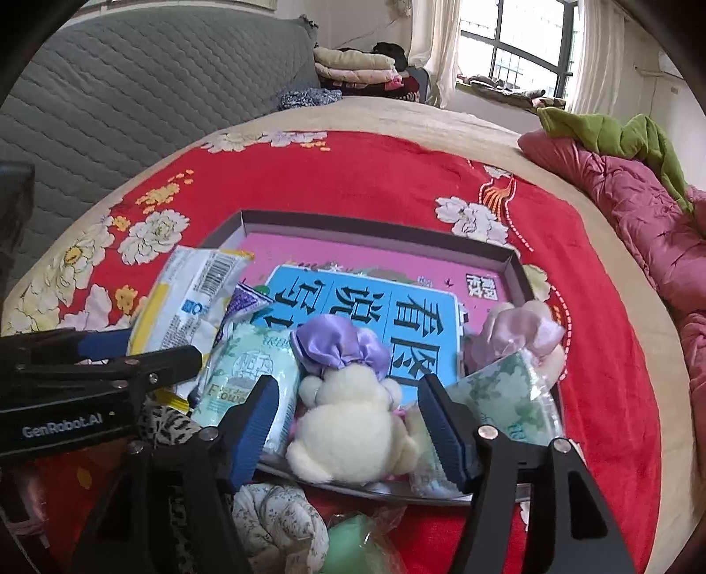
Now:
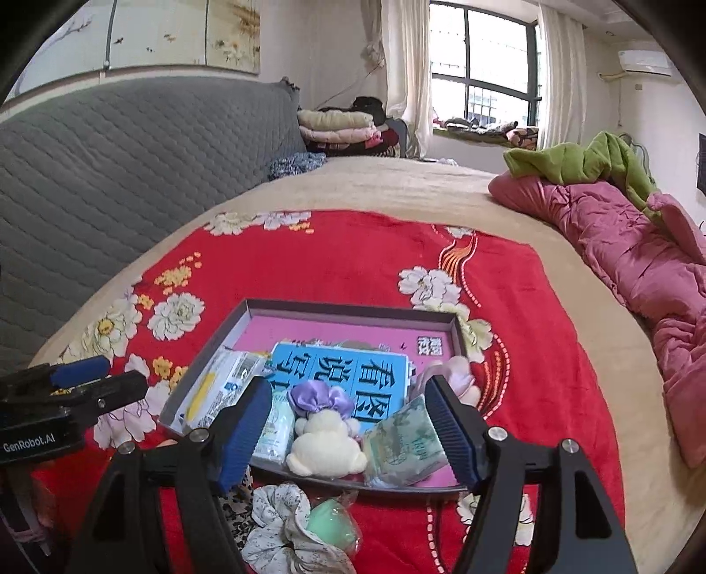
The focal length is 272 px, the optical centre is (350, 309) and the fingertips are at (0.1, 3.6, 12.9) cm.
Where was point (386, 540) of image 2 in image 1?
[434, 564]
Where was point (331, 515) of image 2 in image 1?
[361, 547]
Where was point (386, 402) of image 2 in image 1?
[433, 356]
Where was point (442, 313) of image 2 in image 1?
[497, 247]
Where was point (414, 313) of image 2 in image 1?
[462, 242]
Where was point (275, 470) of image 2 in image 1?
[268, 470]
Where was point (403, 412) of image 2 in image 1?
[489, 376]
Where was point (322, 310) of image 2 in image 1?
[342, 228]
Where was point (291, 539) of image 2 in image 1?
out of view
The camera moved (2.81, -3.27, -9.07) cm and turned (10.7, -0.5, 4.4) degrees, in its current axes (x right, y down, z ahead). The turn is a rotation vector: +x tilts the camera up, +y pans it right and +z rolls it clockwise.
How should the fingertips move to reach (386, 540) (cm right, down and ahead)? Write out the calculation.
Match in image 1: (434, 564)
Lens distortion: too large to triangulate
Estimated depth ~ 15.8 cm
Right of the camera ~ 2.9 cm
Down from the camera ~ 18.6 cm
From the fingertips = (right, down, depth) - fingertips = (2.9, 18.6, 15.8) - (0.1, 3.6, 12.9) = (2.8, 15.0, 2.9) cm
If I closed now, would that point be between the fingertips? no
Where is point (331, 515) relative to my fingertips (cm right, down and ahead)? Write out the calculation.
Match in image 1: (361, 547)
Lens distortion: significant, but it mostly cancels in the depth
Without the rotation = (361, 547) rotated by (-10.7, 0.5, -4.4) degrees = (391, 654)
Shift in y = 654 - 515 = 139 px
Pixels from centre = 654 - 309 = 345 px
Depth = (focal length * move down - pixels from centre * move ahead) / shift = (272 * (-3.27) - 345 * (-9.07)) / 139 = (-889.44 - (-3129.15)) / 139 = 2239.71 / 139 = 16.1 cm
Right of the camera ~ -1.4 cm
Down from the camera ~ 15.6 cm
From the fingertips = (right, down, depth) - fingertips = (-1.4, 15.6, 16.1) - (0.1, 3.6, 12.9) = (-1.5, 12.0, 3.2) cm
If I closed now, would that point be between the fingertips? no
